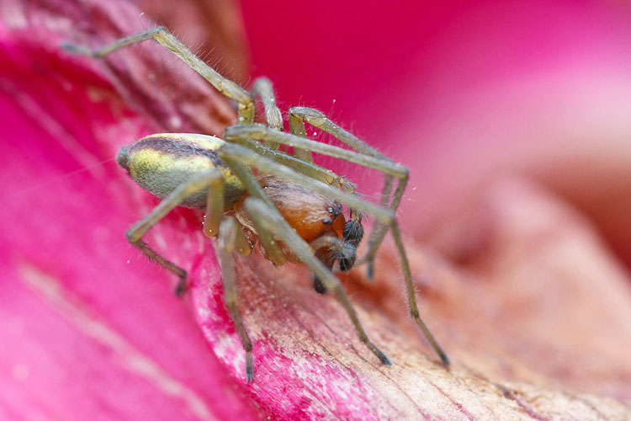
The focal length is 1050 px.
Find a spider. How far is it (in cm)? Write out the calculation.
Location: (264, 192)
Edges: (66, 47), (446, 357)
Span in pixels = √((446 - 66)² + (357 - 47)²) = 490 px
Physical span ≈ 1.5 cm
Depth = focal length × physical span / span in pixels = 1050 × 1.5 / 490 = 3.2 cm
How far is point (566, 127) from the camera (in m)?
0.044
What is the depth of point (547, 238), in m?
0.042
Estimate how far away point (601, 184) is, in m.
0.042
